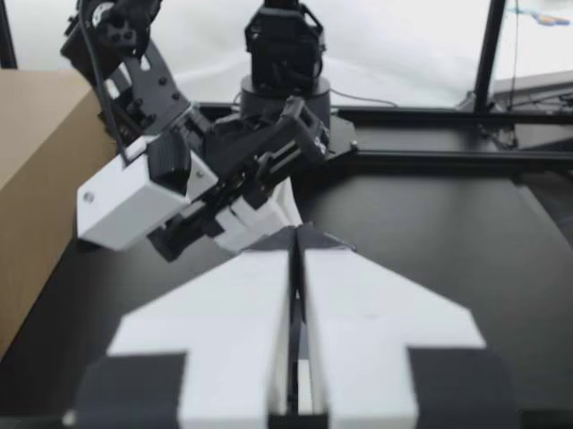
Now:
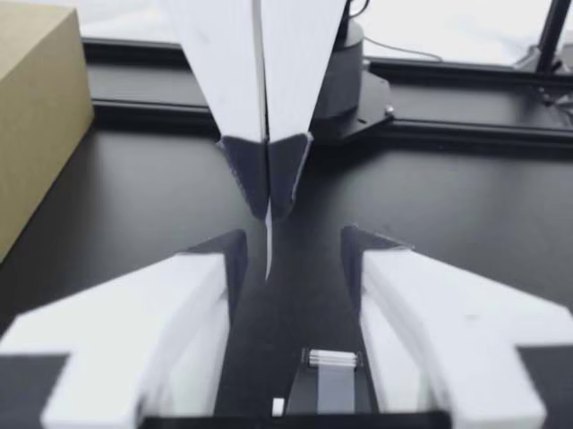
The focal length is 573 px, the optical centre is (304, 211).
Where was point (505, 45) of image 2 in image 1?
[447, 92]
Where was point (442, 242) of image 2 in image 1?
[400, 238]
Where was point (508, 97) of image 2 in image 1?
[454, 132]
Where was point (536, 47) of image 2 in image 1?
[473, 92]
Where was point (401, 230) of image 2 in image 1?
[368, 231]
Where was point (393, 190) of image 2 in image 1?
[361, 204]
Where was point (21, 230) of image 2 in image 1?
[68, 244]
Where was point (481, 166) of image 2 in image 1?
[430, 184]
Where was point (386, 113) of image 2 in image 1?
[351, 146]
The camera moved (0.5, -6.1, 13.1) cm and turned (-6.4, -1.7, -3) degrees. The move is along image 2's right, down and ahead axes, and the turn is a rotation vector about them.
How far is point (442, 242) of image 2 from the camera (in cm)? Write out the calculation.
In image 1: (400, 238)
Lens distortion: small
Without the rotation = (400, 238) rotated by (6.4, 1.7, 3) degrees = (418, 179)
Shift in y = 179 - 242 = -63 px
Pixels from centre = 179 - 211 = -32 px
Depth = (focal length * move down - pixels from centre * move ahead) / shift = (573 * (-6.1) - (-32) * 13.1) / (-63) = (-3495.3 - (-419.2)) / (-63) = -3076.1 / (-63) = 48.8 cm
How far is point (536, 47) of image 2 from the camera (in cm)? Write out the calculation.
In image 1: (473, 92)
Lens distortion: small
Without the rotation = (473, 92) rotated by (6.4, 1.7, 3) degrees = (505, 32)
Shift in x = 505 - 536 = -31 px
Pixels from centre = 505 - 304 = 201 px
Depth = (focal length * move right - pixels from centre * move ahead) / shift = (573 * 0.5 - 201 * 13.1) / (-31) = (286.5 - 2633.1) / (-31) = -2346.6 / (-31) = 75.7 cm
